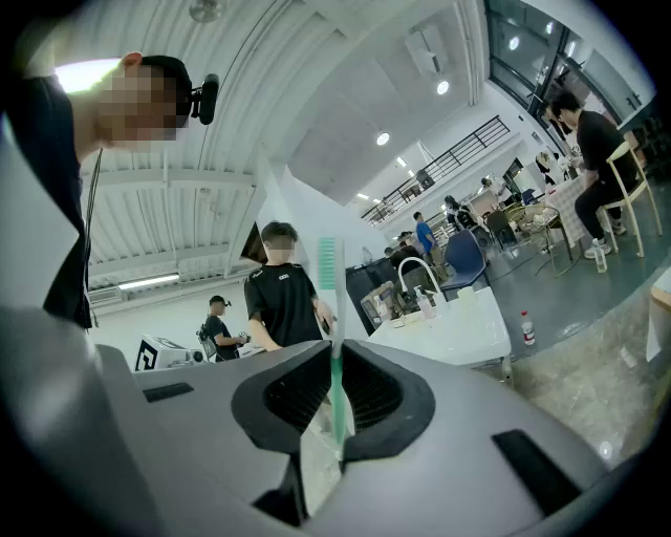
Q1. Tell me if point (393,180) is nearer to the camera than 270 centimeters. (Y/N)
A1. N

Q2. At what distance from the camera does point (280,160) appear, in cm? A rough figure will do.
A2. 149 centimeters

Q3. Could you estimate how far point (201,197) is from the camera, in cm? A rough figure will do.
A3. 158 centimeters

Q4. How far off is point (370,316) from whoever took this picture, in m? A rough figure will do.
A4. 1.47 meters

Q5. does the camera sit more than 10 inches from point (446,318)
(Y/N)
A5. Y

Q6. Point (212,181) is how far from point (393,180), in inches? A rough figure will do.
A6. 270 inches

